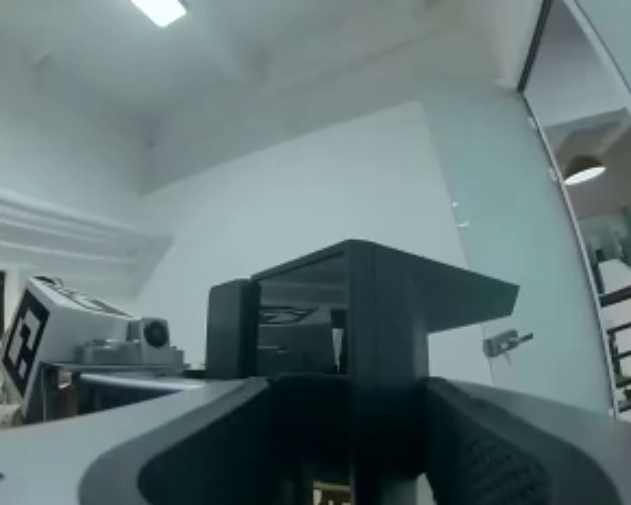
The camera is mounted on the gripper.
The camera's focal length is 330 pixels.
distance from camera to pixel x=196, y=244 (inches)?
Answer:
Around 100.5 inches.
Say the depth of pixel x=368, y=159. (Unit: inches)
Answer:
About 81.3 inches from the camera.
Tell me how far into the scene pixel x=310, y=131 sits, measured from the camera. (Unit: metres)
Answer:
Around 2.302 metres.
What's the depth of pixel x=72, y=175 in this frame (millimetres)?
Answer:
It's about 2362 millimetres away.
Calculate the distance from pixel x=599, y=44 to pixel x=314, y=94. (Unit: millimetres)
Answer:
My estimate is 1965 millimetres.
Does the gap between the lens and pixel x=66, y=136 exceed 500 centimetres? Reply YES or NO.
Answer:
NO
